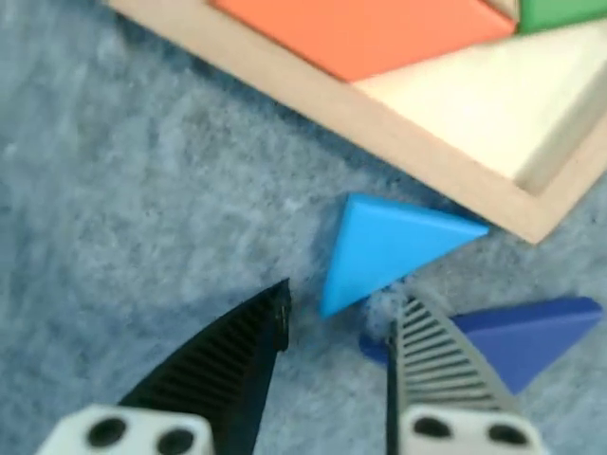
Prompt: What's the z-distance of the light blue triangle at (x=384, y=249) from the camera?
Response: 4.1 inches.

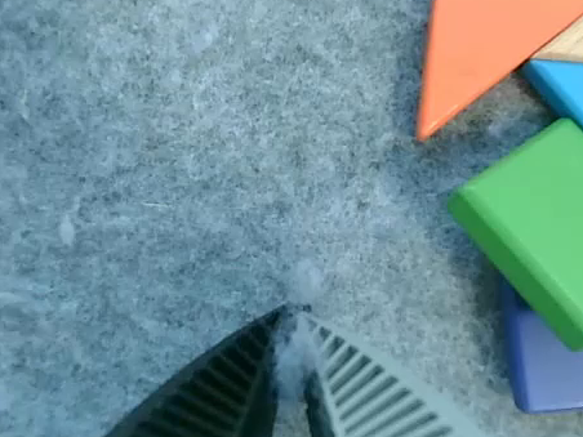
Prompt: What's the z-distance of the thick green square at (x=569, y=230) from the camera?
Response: 4.3 inches.

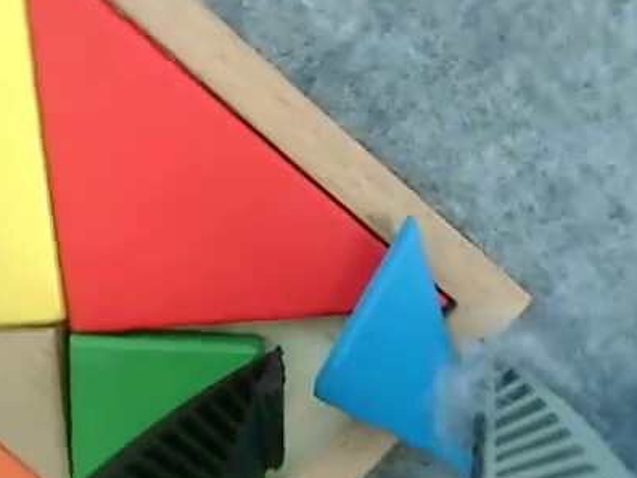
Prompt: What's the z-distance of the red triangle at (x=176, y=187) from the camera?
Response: 5.1 inches.

